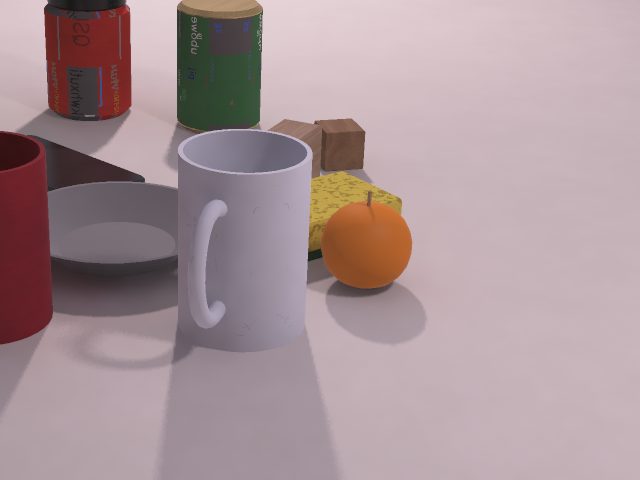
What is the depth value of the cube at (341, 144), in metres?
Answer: 1.024
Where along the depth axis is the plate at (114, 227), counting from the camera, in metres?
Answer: 0.896
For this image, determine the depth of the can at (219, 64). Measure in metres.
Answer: 1.069
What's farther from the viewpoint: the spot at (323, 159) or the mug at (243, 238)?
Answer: spot at (323, 159)
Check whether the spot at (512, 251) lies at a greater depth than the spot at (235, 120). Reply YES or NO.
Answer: NO.
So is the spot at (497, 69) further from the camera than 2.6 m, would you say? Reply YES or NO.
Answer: NO.
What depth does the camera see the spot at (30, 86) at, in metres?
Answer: 1.206
